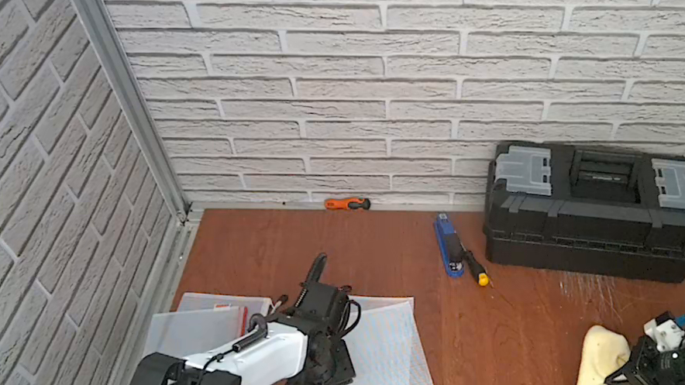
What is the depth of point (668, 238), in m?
1.00
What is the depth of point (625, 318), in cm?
106.1
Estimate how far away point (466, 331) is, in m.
1.04
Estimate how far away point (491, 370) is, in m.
0.99
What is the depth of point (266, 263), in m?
1.14
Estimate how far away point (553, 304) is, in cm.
107.9
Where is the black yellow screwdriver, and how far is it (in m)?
(481, 277), 1.087 m
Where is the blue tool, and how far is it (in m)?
(453, 256), 1.091 m
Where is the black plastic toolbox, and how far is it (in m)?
(628, 218), 0.987 m
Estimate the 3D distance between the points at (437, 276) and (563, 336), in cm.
26.9
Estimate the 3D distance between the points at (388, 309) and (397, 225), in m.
0.22
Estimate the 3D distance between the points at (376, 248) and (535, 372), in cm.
41.3
